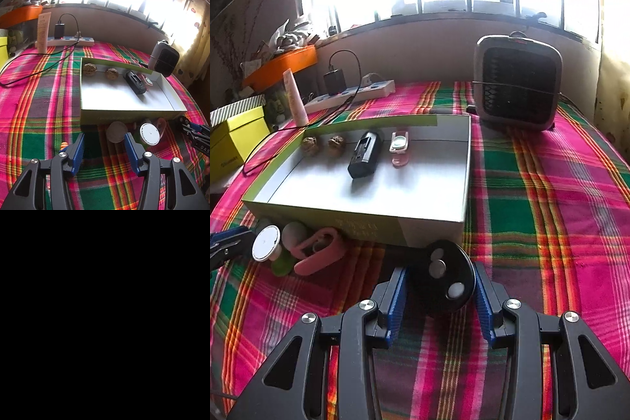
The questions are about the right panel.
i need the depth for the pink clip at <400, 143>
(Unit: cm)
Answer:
19.1 cm
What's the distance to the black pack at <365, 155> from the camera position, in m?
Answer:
0.192 m
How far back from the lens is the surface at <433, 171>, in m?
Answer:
0.191 m
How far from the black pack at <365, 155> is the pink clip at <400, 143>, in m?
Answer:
0.037 m
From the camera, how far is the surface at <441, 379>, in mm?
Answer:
81 mm
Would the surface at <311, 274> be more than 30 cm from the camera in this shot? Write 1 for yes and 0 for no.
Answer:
0
